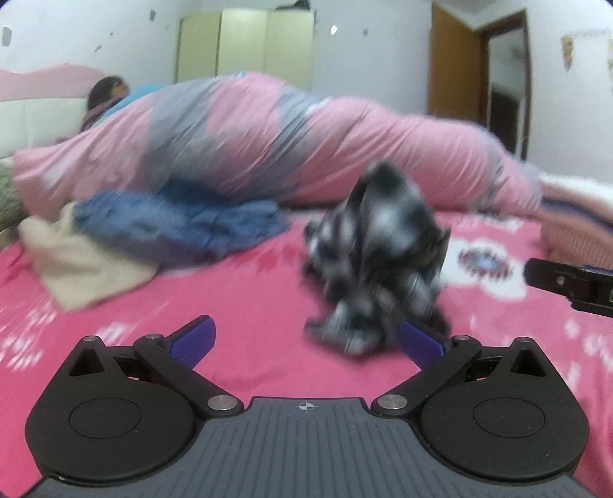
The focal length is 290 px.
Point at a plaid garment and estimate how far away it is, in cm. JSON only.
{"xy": [377, 251], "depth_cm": 24.6}
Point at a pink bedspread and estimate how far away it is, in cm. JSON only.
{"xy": [258, 300], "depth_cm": 35.3}
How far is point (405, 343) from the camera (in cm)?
13.0
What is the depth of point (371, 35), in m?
1.922
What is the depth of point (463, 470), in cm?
3.7
